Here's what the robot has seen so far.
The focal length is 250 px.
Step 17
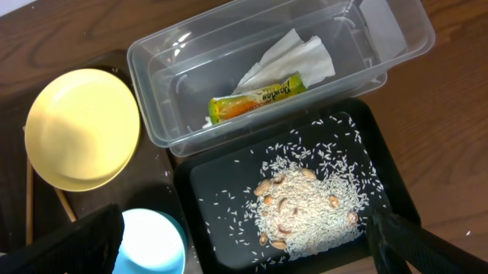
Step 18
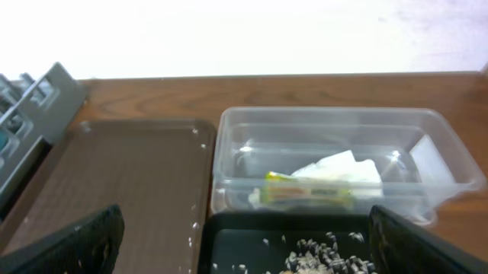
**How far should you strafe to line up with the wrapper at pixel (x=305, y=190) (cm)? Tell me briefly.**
8.0 centimeters to the right, approximately.

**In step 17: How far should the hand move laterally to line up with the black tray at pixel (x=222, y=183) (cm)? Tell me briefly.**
I'd say 2.9 centimeters to the left.

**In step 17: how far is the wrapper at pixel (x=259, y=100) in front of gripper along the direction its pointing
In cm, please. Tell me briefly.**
Approx. 24.5 centimeters.

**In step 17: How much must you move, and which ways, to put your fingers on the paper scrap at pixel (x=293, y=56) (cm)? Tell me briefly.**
6.8 centimeters to the right, 3.0 centimeters up and 27.6 centimeters forward, relative to the hand.

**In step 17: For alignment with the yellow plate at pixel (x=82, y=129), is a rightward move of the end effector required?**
no

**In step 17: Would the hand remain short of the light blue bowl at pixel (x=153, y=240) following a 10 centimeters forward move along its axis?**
yes

